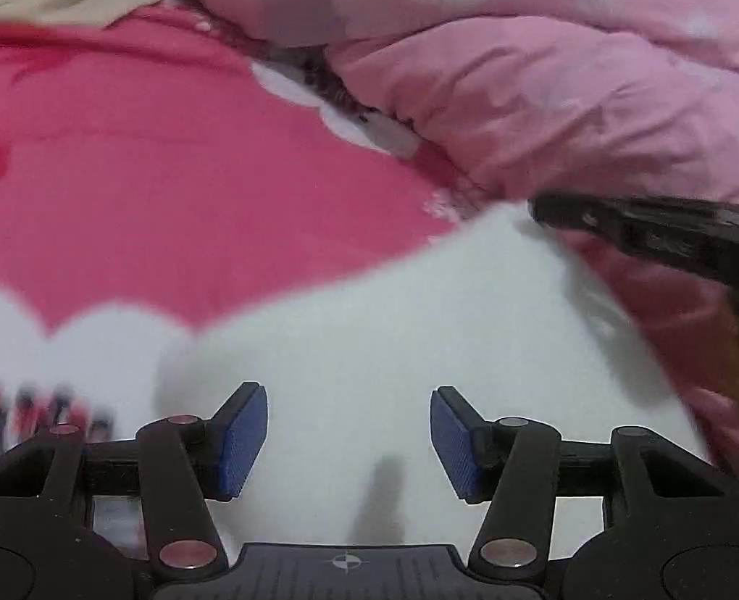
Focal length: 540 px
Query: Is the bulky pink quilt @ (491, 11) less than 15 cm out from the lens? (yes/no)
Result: no
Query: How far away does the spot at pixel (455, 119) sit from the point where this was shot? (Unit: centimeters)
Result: Looks like 40 cm.
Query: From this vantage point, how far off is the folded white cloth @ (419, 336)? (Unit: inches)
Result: It's roughly 8 in from the lens.
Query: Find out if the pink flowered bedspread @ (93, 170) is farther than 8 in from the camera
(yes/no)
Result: yes
